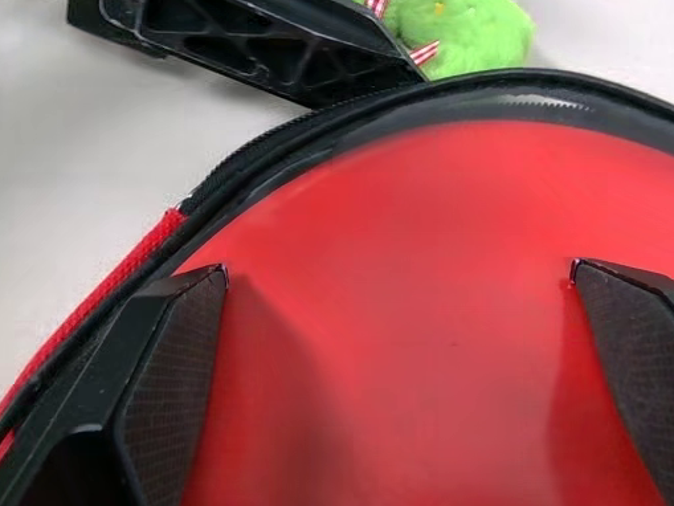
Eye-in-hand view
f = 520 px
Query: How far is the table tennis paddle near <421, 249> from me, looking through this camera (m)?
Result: roughly 0.108 meters
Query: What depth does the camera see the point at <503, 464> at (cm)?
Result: roughly 8.8 centimeters
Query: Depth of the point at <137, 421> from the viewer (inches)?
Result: roughly 2.5 inches
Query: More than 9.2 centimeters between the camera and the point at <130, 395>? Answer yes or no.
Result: no
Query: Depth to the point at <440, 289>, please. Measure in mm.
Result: roughly 105 millimeters
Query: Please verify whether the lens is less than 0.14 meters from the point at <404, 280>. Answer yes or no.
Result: yes
